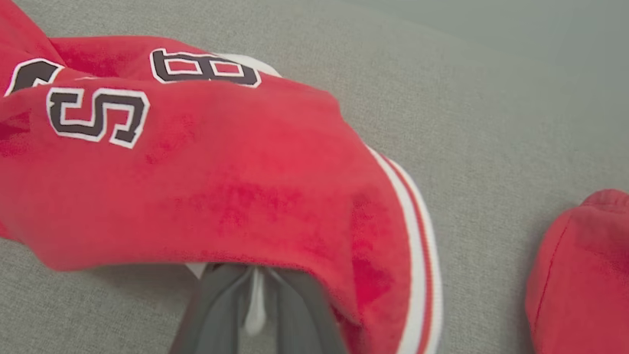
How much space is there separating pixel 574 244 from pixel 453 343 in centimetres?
10.0

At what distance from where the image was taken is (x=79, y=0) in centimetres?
29.6

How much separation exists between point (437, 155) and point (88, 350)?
261 millimetres

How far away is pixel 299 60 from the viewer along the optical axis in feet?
1.042

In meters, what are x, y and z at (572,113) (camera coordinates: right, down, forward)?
(0.230, -0.058, 0.375)

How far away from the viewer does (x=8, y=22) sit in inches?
9.22

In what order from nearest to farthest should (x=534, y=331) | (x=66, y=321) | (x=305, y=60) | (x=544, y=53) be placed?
(x=66, y=321) → (x=534, y=331) → (x=305, y=60) → (x=544, y=53)

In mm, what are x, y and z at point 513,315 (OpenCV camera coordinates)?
(118, 83, 246)

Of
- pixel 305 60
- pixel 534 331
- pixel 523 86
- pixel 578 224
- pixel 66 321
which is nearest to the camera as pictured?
pixel 66 321

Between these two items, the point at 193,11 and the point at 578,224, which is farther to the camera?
the point at 193,11

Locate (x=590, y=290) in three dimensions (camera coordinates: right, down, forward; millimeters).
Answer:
(152, 63, 232)

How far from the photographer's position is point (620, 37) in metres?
0.632

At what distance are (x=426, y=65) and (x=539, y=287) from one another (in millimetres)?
208

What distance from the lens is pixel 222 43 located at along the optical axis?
0.306 metres

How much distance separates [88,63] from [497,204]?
29.9 cm

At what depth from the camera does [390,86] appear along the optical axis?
1.080ft

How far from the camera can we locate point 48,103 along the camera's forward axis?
149 mm

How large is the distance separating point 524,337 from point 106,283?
0.799 ft

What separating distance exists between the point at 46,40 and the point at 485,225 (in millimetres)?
332

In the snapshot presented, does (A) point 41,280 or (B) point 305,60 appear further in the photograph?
(B) point 305,60

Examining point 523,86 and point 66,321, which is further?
point 523,86

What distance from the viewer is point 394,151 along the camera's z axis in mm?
287

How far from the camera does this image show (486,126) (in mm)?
330
